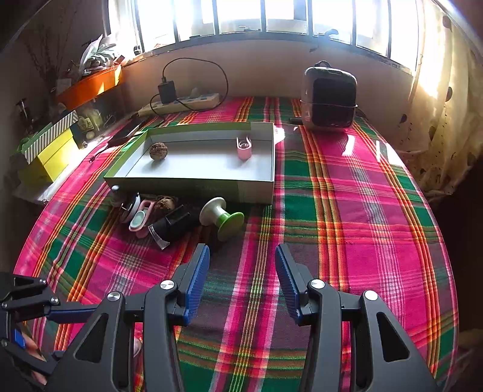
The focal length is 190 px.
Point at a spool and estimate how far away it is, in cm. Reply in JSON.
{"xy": [213, 214], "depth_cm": 17.5}
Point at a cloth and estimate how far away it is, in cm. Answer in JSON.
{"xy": [349, 211], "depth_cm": 19.5}
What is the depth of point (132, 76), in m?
0.484
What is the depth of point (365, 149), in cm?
29.1
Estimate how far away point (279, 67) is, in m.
0.439
